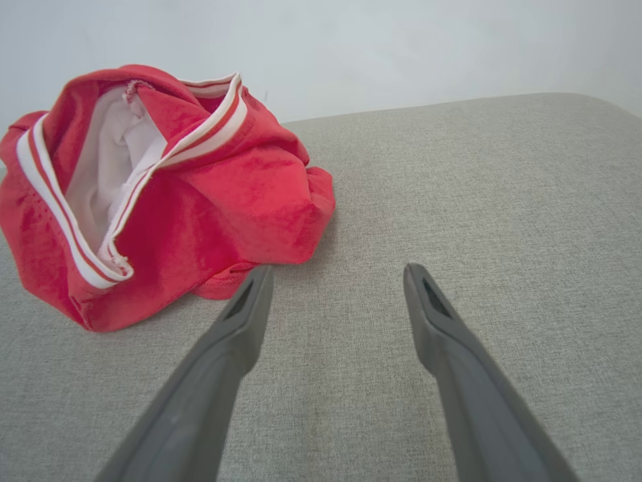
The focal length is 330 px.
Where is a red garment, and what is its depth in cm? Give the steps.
Position in the image: (160, 193)
Edge pixels: (3, 230), (301, 144)
Apparent span = √((301 − 3)² + (230 − 144)²) = 310 px
Real span ≈ 17.9 cm
Depth = focal length × real span / apparent span = 330 × 17.9 / 310 = 19.1 cm
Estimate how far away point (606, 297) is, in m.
0.187
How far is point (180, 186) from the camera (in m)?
0.187
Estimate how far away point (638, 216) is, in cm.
23.0
